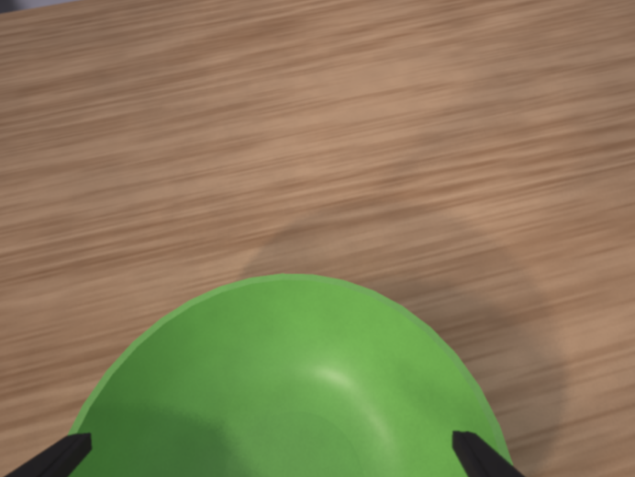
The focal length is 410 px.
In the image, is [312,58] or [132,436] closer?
[132,436]

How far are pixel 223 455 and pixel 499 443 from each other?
0.113 metres

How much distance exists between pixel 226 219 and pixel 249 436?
127 millimetres

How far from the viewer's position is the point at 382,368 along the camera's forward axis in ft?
0.587

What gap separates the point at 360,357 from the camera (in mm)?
184

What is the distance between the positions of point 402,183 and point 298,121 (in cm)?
9.4

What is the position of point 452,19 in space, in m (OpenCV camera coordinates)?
(0.121, -0.195, 0.369)

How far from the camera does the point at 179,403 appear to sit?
17.7 cm

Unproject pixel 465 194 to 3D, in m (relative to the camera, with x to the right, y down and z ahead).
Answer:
(0.093, -0.027, 0.257)

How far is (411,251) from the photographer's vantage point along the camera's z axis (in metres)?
0.236

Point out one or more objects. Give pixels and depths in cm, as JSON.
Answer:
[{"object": "bowl", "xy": [284, 396], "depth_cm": 19.1}]

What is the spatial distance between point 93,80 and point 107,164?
10.8 cm

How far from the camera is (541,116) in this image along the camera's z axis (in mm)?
293

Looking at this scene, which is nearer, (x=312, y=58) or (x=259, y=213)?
(x=259, y=213)

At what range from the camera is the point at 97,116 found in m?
0.322

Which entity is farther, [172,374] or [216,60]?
[216,60]

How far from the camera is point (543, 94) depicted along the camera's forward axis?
0.306 meters

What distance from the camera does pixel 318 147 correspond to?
0.946 ft
